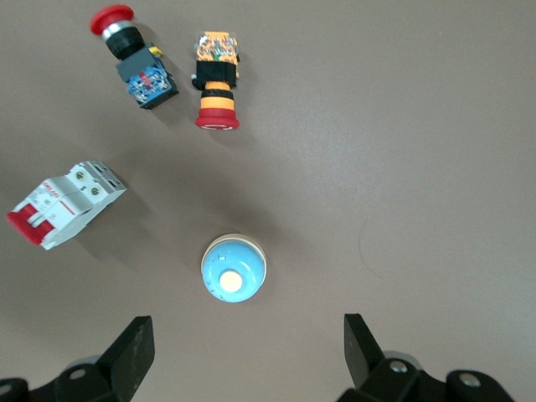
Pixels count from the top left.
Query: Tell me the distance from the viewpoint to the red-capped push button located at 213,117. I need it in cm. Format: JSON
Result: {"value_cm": 27.0}
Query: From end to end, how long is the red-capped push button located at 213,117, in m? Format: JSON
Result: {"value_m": 0.034}
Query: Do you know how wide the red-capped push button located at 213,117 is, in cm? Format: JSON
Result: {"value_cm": 1.7}
